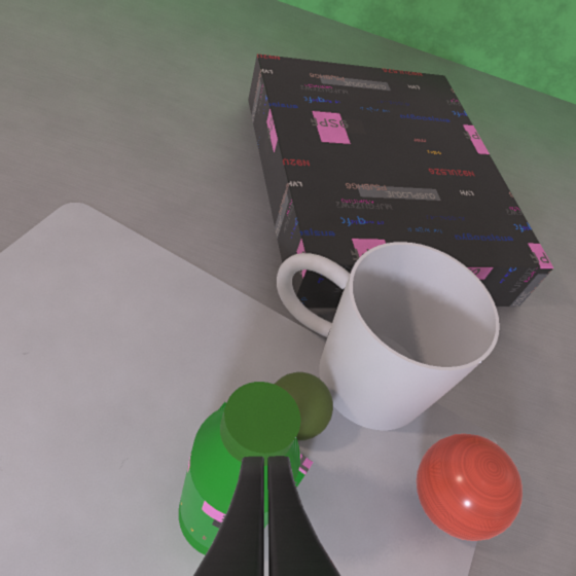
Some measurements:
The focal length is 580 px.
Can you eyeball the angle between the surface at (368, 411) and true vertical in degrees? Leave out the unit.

5

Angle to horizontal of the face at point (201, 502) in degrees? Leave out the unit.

90

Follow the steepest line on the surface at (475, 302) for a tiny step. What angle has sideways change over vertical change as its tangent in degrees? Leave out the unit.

3

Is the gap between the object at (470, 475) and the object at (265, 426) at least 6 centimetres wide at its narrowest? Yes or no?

Yes

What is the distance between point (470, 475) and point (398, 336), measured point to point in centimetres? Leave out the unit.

12

